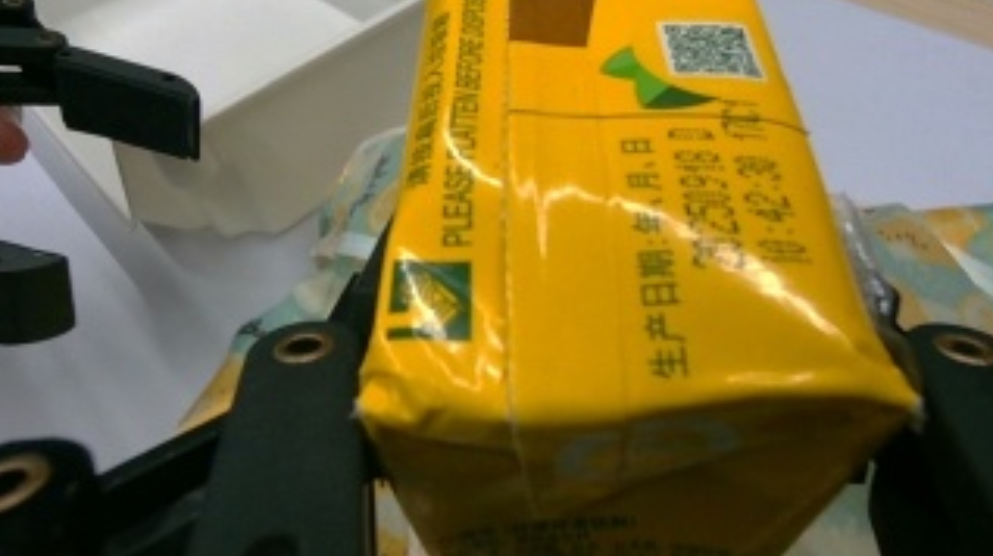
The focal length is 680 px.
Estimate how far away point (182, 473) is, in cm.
7.0
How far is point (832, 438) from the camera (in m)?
0.07
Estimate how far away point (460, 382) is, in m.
0.06
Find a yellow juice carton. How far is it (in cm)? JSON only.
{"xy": [635, 388], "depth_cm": 6.1}
